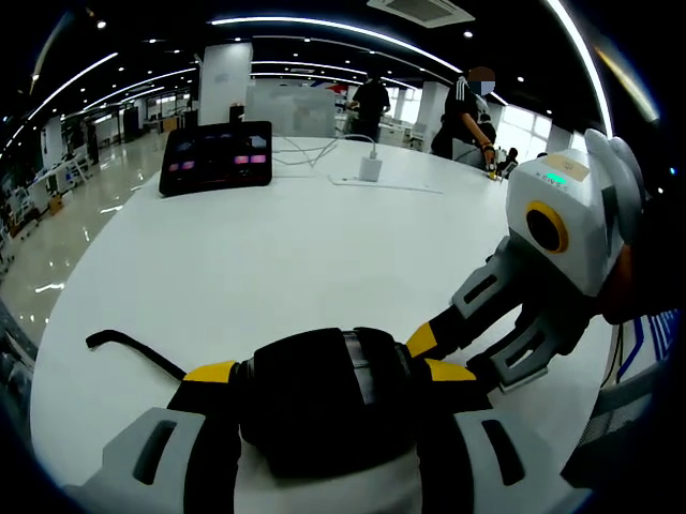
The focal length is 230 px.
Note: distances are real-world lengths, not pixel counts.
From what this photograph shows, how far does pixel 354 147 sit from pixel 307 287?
2.634 feet

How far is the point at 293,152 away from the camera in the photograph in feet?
2.13

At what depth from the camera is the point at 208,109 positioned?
10.076 feet

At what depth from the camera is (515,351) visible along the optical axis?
3.53 inches

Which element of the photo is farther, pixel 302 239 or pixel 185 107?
pixel 185 107

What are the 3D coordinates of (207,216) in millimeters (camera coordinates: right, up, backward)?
(-195, 66, -295)

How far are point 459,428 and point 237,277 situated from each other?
21.9 cm

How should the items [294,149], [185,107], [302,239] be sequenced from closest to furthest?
[302,239], [294,149], [185,107]

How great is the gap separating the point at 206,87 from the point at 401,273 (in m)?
4.83

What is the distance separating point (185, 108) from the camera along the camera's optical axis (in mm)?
3045

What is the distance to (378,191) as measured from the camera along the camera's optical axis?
460mm

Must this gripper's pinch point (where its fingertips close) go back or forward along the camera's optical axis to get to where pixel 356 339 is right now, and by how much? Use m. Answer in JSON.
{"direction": "back", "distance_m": 0.031}

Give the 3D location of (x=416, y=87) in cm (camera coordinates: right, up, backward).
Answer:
(224.3, 493.8, -473.4)

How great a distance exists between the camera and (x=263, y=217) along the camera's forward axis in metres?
0.31

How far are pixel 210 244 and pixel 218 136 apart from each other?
27.1cm

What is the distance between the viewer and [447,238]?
347 millimetres

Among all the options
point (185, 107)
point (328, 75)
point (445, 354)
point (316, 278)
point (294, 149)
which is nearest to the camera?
point (445, 354)

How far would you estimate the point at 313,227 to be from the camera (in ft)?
1.01

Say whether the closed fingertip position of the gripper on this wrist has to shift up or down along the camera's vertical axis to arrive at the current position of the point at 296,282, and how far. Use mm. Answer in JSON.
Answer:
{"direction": "up", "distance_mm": 38}

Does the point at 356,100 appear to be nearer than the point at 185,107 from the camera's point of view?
Yes

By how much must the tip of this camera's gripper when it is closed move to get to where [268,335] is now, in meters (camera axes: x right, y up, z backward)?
(-0.059, -0.002, -0.055)

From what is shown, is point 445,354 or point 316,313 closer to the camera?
point 445,354

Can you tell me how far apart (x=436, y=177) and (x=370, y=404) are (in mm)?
780

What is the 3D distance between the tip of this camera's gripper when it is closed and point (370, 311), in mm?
97

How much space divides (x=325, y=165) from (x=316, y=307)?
0.46m

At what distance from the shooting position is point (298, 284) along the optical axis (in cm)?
22.1

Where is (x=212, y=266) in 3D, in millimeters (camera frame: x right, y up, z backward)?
(-136, -5, -221)
